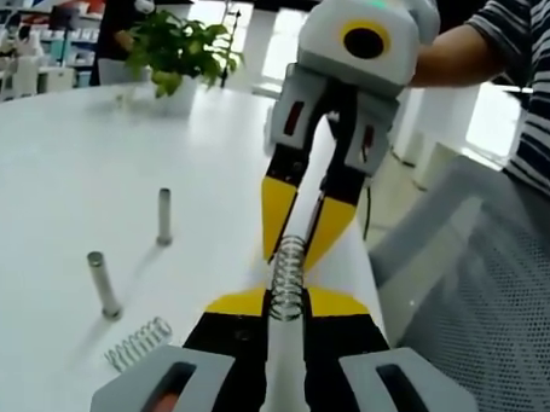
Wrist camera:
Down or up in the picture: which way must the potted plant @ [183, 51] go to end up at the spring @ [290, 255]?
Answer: Down
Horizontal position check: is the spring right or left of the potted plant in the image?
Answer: Right
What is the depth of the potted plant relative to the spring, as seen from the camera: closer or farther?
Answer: Farther
